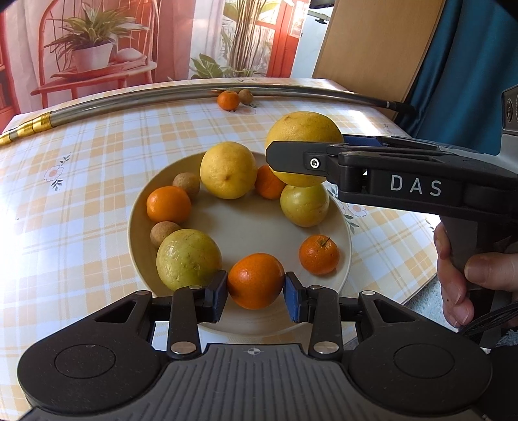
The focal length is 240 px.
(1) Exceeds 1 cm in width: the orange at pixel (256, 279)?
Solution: yes
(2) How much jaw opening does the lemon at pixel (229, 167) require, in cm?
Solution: 5.2 cm
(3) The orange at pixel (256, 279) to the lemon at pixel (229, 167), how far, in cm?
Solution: 11.2 cm
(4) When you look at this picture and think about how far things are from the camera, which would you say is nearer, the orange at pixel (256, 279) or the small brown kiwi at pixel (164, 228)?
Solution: the orange
